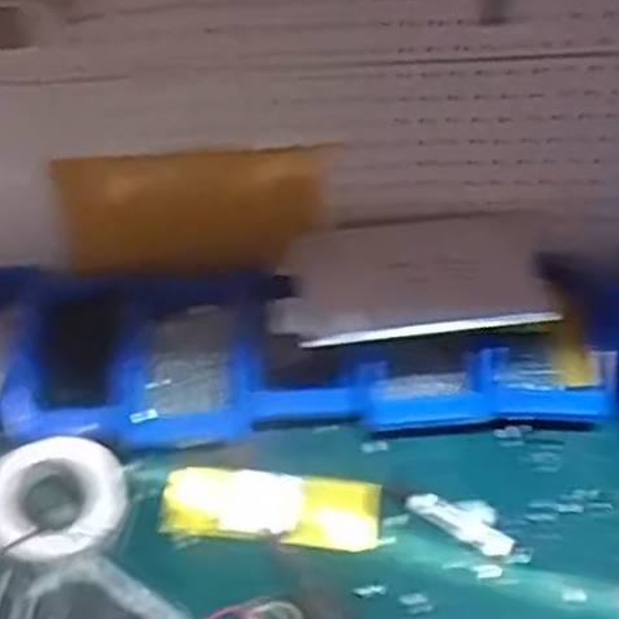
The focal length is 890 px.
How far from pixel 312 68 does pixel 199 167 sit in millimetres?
157

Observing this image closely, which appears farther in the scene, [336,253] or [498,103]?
[336,253]

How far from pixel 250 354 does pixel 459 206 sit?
269mm

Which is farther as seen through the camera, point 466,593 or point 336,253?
point 336,253

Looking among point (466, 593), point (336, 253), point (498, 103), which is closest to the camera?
point (466, 593)

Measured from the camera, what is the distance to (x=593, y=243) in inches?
39.36

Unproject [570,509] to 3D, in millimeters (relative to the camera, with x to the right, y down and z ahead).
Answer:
(246, 189, 841)

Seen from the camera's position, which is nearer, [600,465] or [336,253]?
[600,465]

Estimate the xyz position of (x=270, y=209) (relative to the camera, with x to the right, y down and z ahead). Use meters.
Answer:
(-0.041, -0.105, 0.934)

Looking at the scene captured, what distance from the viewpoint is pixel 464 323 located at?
2.731 feet

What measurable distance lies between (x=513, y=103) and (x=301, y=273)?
292mm

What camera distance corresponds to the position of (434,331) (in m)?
0.84

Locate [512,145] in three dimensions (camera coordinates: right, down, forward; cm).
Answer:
(19.9, -16.1, 88.9)

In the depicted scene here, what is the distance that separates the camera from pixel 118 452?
0.87 meters

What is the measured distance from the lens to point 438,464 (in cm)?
87.5

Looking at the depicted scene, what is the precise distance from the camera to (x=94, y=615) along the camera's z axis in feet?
2.22

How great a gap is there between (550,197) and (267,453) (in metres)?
0.40

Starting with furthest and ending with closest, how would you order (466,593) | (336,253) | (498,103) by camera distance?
(336,253), (498,103), (466,593)

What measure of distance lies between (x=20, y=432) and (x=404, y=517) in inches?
15.38

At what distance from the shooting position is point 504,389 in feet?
2.94

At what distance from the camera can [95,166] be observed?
0.87 meters

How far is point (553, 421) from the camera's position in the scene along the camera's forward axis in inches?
35.35

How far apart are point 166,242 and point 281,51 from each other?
26.0cm
